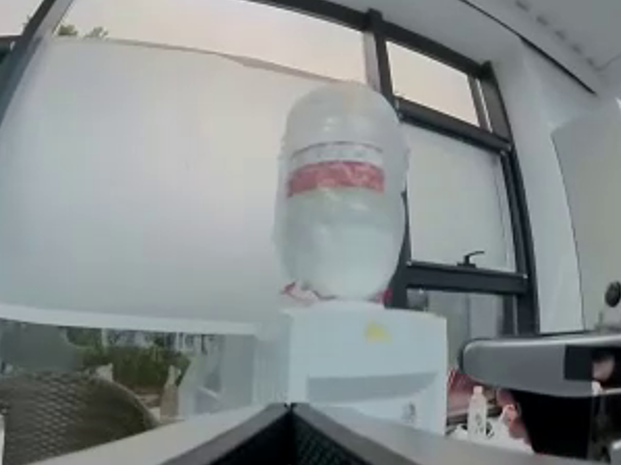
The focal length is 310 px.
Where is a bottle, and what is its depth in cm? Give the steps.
Location: (343, 152)
Edges: (280, 190), (402, 194)
Apparent span = √((402 - 280)² + (194 - 190)²) = 122 px
True span ≈ 24.6 cm
Distance from the camera = focal length · true span / apparent span = 310 · 24.6 / 122 = 62.5 cm
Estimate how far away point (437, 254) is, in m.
1.328
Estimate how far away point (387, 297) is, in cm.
116.6
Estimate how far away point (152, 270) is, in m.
1.014
